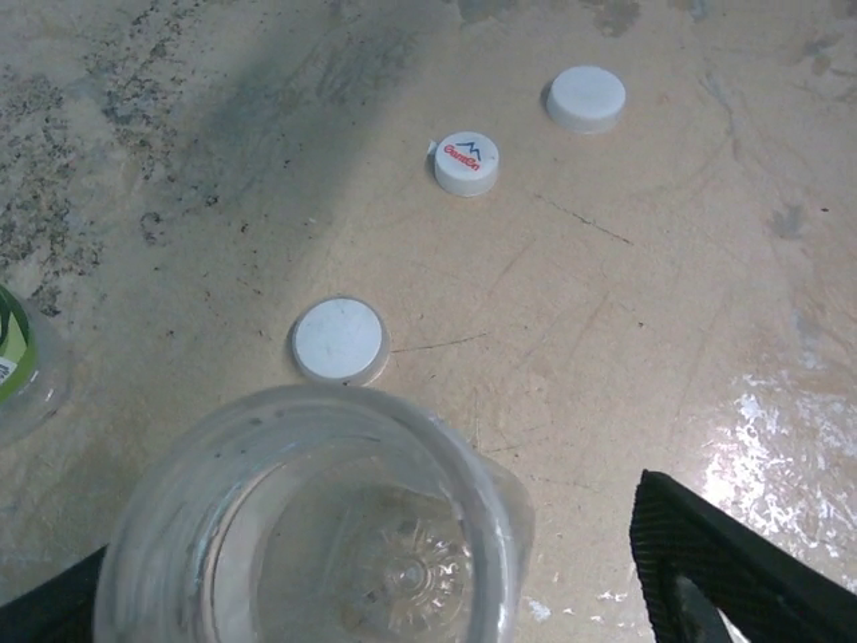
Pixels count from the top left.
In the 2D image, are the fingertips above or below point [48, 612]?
above
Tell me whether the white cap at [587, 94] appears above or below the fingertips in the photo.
above
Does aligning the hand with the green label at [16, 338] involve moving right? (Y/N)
N
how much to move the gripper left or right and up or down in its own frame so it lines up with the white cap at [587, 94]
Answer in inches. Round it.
3 in to the right, 2 in up
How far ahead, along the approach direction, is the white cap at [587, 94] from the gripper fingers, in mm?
~232 mm
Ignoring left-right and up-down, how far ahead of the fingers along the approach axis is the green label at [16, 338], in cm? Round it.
~10 cm
